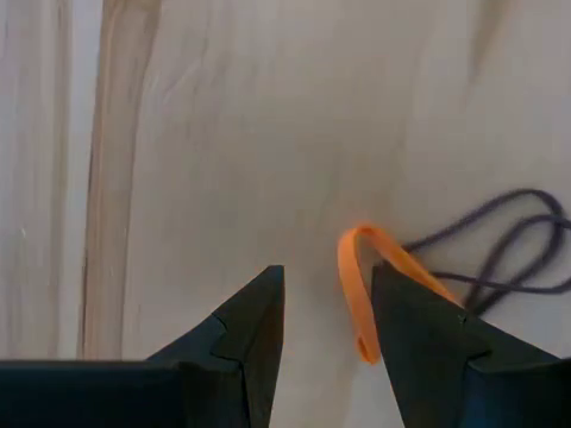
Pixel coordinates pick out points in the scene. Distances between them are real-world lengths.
The point at x=332, y=385 and the point at x=81, y=58 are 0.124 m apart.
The point at x=238, y=140 and the point at x=225, y=326 are 0.059 m apart.
The point at x=507, y=234 and the point at x=155, y=189 are 0.111 m apart.
The point at x=225, y=326 appears at a camera distance of 0.069 m.
The point at x=238, y=140 sits 0.111 m from the camera.
The point at x=81, y=58 sits 0.105 m from the camera.
